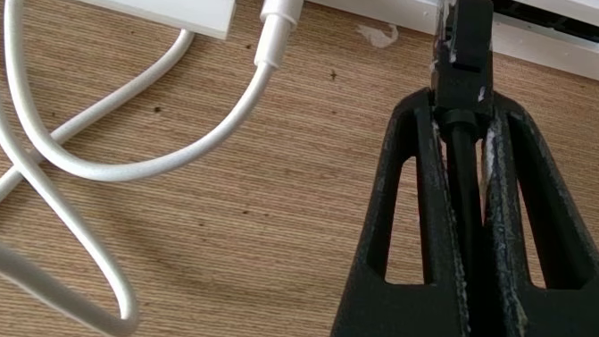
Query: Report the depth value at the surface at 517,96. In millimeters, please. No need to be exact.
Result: 149 mm
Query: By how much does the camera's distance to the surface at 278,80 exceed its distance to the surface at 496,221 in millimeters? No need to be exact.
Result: 53 mm
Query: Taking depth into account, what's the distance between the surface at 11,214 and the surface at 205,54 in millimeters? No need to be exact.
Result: 51 mm
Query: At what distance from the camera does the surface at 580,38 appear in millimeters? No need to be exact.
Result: 139 mm
